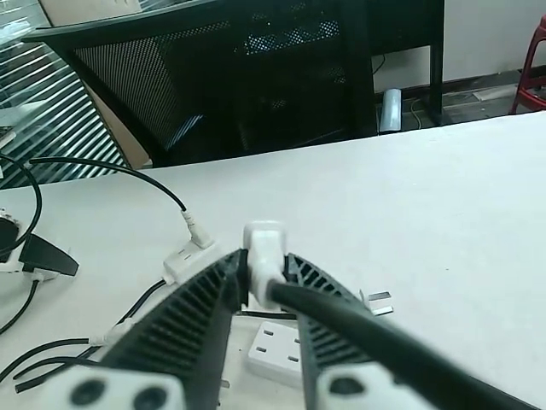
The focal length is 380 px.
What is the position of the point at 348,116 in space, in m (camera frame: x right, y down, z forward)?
(0.110, -0.143, 0.620)

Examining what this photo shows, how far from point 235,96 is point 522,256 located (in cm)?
46.7

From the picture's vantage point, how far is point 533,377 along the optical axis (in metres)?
0.220

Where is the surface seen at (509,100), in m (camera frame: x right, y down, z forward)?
(1.116, -0.509, 1.877)

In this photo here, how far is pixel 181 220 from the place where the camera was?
16.32 inches

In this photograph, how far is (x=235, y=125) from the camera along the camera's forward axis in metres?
0.663

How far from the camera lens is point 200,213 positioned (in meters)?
0.418

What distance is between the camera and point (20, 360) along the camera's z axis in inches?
11.78

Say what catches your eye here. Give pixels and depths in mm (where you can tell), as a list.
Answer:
- black mesh chair (257, 77)
- red stool (534, 59): 1774 mm

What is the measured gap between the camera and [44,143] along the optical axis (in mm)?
943

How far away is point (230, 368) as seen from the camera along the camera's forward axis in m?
0.264

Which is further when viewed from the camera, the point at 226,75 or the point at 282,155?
the point at 226,75

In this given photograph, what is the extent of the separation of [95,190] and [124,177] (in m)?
0.040

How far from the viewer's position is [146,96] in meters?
0.632

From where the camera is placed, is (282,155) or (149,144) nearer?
(282,155)

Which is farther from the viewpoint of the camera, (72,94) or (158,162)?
(72,94)

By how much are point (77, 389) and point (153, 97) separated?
0.623m

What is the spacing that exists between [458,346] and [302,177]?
0.242m
